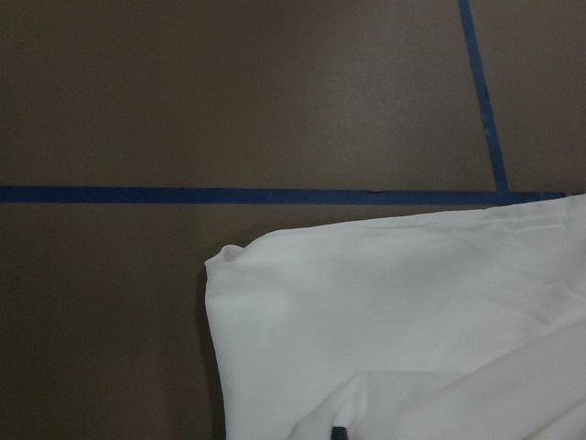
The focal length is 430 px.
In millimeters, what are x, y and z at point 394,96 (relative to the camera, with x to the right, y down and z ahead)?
(72, -90, 305)

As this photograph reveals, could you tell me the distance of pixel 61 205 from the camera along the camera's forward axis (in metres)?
0.244

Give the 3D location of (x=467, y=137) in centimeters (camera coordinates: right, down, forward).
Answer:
(12.5, -6.1, 30.7)

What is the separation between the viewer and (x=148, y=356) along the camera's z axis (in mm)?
228

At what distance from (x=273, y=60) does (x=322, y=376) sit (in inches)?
8.16

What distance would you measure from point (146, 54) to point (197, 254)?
0.454 feet

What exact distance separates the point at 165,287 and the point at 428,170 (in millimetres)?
189

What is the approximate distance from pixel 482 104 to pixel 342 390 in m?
0.229

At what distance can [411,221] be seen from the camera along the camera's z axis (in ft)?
0.892

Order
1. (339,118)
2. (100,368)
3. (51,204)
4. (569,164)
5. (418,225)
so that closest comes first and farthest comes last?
(100,368), (51,204), (418,225), (339,118), (569,164)

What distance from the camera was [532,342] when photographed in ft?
0.863

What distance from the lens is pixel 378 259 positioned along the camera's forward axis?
0.258 meters

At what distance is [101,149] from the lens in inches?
10.14

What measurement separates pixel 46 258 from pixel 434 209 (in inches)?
9.40

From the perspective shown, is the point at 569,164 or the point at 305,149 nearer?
the point at 305,149

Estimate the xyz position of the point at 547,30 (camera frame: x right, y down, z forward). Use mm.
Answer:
(209, -158, 350)

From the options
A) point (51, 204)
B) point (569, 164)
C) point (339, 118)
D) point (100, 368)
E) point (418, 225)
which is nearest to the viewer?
point (100, 368)

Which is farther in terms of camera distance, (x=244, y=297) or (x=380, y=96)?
(x=380, y=96)

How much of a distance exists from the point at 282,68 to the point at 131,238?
15.2 centimetres

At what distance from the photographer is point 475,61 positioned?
32.7 cm

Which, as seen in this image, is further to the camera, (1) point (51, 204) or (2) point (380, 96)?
(2) point (380, 96)

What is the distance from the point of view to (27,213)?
24.0 centimetres

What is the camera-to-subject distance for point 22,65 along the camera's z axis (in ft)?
0.863
